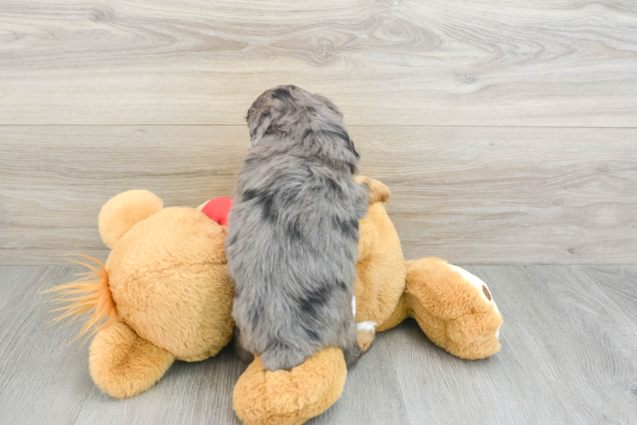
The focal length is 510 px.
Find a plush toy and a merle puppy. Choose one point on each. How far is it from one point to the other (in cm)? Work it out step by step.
Plush toy: pixel (197, 297), depth ≈ 45.9 cm
Merle puppy: pixel (296, 232), depth ≈ 43.1 cm
Gap across the image ≈ 10.8 cm
Depth gap = 45.9 − 43.1 = 2.8 cm
Total distance = √(gap across the image² + depth gap²) = √(10.8² + 2.8²) = 11.2 cm
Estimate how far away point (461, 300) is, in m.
0.51
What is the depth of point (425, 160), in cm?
65.1
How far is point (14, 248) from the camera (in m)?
0.68
